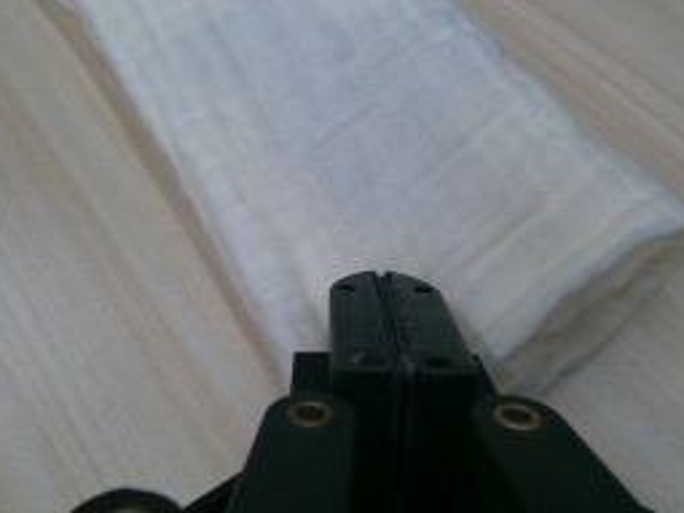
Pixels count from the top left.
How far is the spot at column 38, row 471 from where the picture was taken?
approx. 11.2 cm
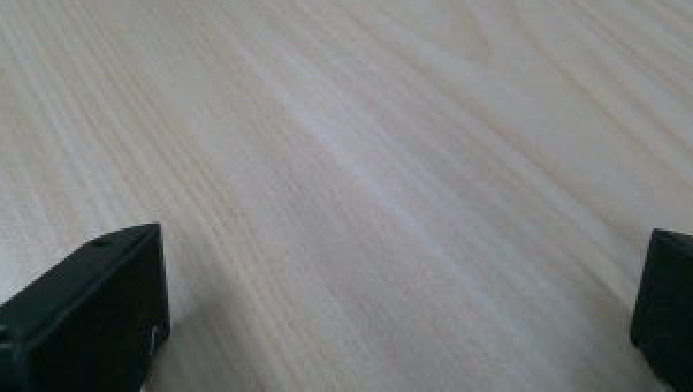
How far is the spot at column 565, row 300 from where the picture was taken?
approx. 10.0 cm
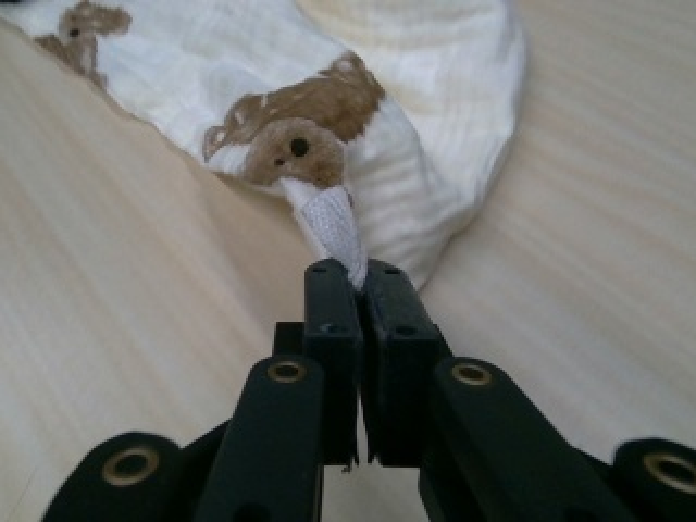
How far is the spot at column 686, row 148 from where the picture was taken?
approx. 18.0 cm
